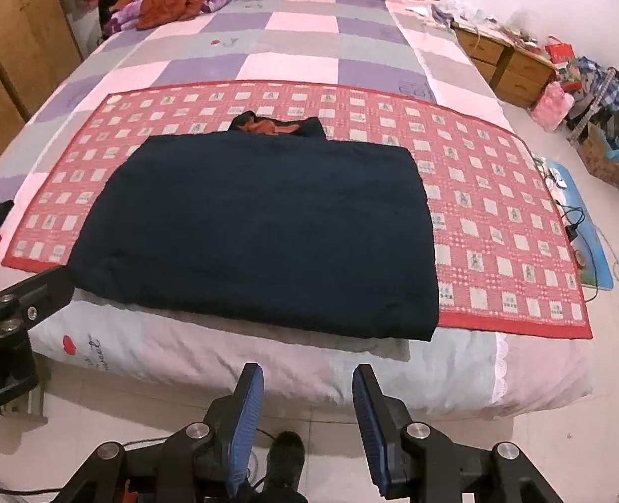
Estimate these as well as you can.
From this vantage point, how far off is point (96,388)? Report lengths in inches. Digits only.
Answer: 31.0
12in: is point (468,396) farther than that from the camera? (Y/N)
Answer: Y
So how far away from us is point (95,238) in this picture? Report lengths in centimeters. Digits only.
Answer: 45.3
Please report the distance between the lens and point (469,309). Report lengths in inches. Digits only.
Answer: 19.4
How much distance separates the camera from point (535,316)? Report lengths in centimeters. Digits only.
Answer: 50.0
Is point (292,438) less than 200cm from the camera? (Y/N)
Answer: Y
